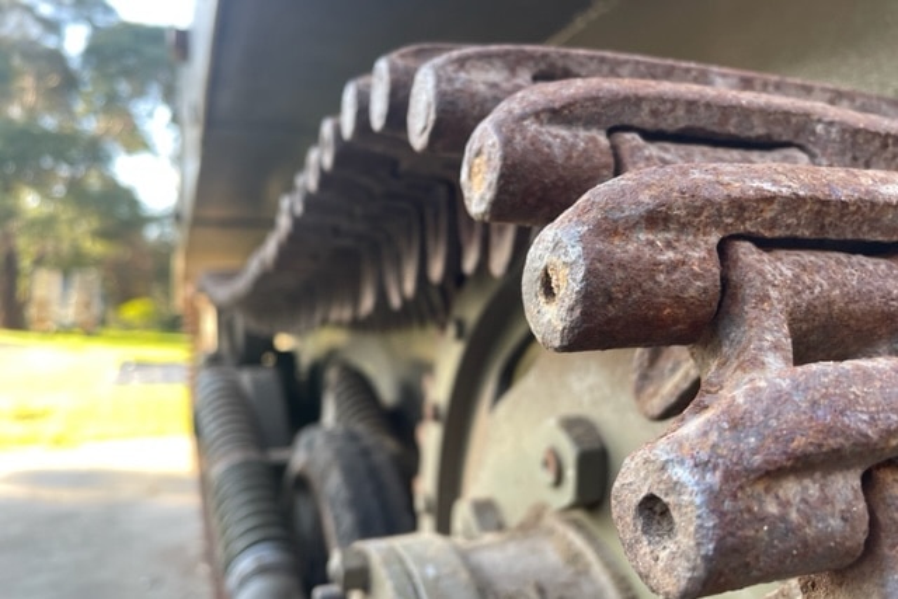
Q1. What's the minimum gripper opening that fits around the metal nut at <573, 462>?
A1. About 3.2 centimeters.

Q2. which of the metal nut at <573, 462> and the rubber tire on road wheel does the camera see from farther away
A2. It's the rubber tire on road wheel.

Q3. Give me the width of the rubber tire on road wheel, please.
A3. Something like 9.1 centimeters.

